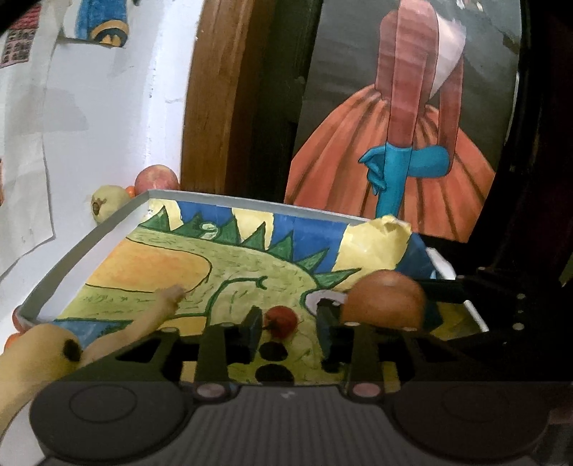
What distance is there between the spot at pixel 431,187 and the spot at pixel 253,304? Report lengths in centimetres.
62.2 cm

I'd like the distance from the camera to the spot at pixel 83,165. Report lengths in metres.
0.236 m

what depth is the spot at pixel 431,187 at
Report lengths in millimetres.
631 mm

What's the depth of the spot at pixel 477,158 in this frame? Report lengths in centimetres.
58.1 cm

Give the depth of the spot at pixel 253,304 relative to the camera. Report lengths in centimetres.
22.1 cm

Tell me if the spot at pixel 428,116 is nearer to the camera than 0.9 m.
Yes

